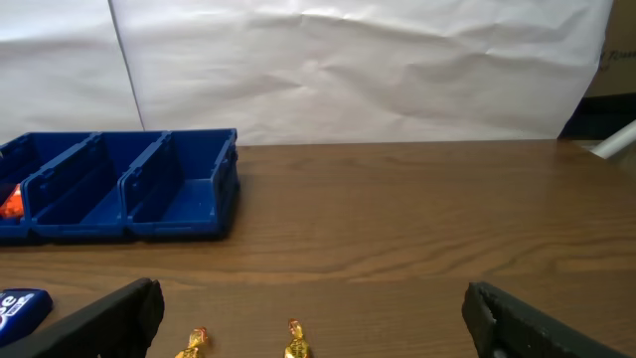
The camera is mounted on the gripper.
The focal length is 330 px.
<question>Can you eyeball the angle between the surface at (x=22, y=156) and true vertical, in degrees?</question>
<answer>2</answer>
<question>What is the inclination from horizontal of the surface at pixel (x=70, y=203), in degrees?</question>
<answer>88</answer>
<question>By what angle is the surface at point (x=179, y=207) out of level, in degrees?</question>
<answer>2</answer>
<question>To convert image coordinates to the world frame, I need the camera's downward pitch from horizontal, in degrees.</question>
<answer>29</answer>
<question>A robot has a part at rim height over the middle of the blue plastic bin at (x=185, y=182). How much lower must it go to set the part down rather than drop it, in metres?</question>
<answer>0.08</answer>
